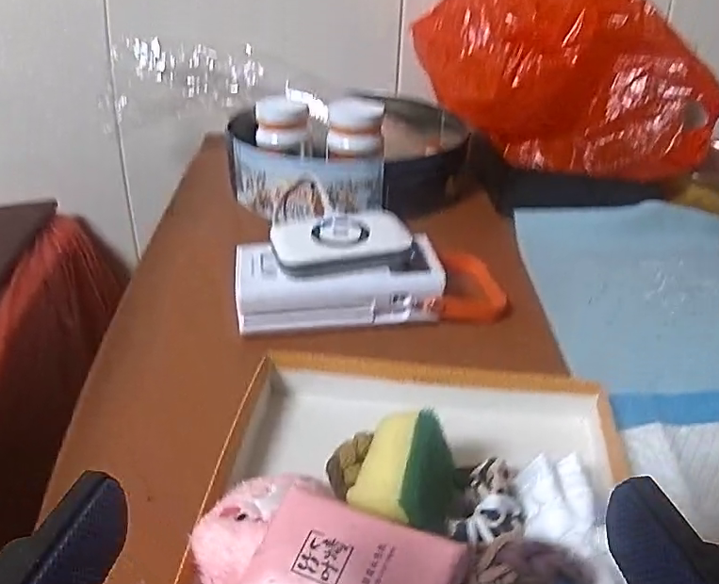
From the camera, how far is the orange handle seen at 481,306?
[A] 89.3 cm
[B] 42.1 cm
[B]
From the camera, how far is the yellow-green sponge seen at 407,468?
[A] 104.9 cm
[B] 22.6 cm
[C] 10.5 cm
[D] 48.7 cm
[B]
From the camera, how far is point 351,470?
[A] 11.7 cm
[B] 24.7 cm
[B]
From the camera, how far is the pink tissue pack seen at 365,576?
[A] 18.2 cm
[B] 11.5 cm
[A]
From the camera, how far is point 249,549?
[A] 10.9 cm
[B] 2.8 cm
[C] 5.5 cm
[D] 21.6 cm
[D]
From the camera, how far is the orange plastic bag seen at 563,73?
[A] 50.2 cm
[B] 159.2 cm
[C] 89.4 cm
[A]
